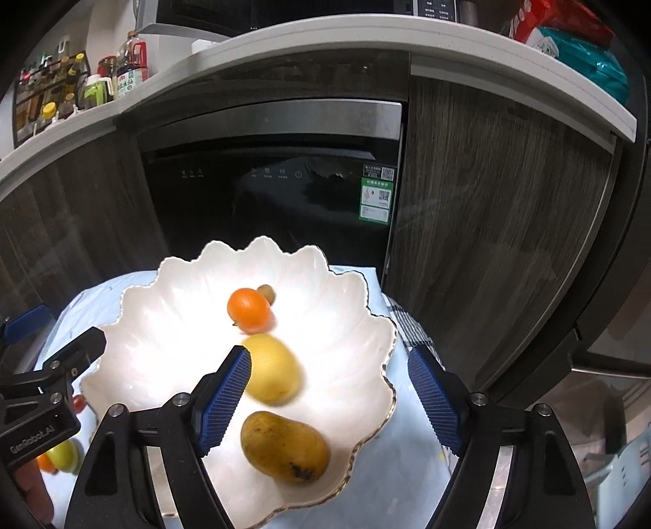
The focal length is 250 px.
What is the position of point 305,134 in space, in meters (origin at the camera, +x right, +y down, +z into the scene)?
(-0.034, -0.204, 0.306)

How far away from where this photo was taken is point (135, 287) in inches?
8.64

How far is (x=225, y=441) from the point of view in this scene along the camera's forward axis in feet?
0.55

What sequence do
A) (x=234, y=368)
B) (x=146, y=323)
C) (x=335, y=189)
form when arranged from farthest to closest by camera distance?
(x=335, y=189)
(x=146, y=323)
(x=234, y=368)

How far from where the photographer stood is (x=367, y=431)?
133 mm

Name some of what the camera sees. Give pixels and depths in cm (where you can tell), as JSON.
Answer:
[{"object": "small brown fruit", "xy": [267, 292]}, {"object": "brownish-yellow mango", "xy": [285, 446], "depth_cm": 13.3}, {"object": "yellow-green fruit", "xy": [63, 454]}, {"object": "yellow lemon", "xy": [271, 368], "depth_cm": 17.0}, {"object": "white scalloped bowl", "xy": [163, 326], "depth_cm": 23.6}]

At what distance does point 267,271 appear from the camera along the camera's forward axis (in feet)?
0.90

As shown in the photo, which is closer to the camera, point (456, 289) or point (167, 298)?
point (167, 298)

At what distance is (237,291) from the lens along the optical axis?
0.23 meters

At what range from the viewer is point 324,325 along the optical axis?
0.24 metres

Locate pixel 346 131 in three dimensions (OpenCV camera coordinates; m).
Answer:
(0.021, -0.194, 0.284)

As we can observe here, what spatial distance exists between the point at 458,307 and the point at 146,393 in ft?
1.53

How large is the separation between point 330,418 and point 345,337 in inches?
2.93

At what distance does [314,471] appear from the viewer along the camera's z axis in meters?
0.12

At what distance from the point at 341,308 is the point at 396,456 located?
14.4 cm

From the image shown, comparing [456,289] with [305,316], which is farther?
[456,289]

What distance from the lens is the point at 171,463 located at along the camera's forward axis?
0.04 meters

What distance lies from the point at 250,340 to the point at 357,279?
0.351 ft
